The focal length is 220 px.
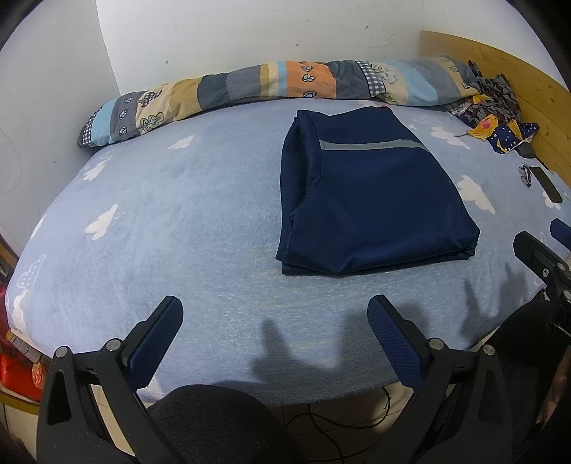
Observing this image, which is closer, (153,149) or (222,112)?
(153,149)

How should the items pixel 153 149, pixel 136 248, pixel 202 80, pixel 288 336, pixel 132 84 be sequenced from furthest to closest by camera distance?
pixel 132 84 → pixel 202 80 → pixel 153 149 → pixel 136 248 → pixel 288 336

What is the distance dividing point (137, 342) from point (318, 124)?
357 mm

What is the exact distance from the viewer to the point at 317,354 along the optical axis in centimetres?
17.3

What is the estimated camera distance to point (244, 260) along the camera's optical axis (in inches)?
9.63

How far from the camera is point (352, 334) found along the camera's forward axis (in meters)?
0.18

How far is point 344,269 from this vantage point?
0.20 meters

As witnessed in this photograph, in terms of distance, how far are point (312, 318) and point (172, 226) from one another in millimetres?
229

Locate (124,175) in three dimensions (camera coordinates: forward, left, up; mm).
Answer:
(452, 386, 153)

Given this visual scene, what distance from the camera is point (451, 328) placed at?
6.23 inches

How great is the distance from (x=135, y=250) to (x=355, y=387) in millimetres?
324

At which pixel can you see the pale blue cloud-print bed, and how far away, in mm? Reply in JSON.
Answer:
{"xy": [178, 221], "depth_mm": 301}

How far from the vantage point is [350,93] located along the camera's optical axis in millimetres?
602

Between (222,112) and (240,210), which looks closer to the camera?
(240,210)

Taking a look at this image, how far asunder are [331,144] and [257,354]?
27.7 cm

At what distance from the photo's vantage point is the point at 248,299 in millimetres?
215

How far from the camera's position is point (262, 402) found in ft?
0.49

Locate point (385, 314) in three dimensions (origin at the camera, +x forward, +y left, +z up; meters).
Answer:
(0.087, -0.051, -0.036)
